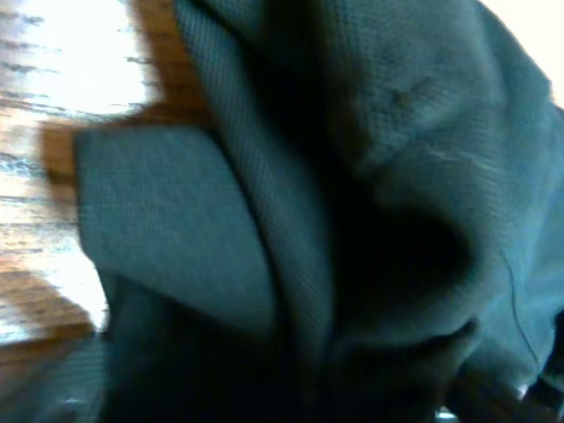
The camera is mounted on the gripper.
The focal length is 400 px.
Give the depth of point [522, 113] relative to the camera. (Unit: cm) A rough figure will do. 10 cm
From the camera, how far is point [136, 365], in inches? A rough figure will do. 3 in
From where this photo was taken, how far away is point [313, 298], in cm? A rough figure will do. 8 cm
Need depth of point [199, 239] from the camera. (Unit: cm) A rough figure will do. 8 cm
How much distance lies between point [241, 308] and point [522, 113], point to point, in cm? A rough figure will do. 8 cm
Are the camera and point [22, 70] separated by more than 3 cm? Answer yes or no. Yes
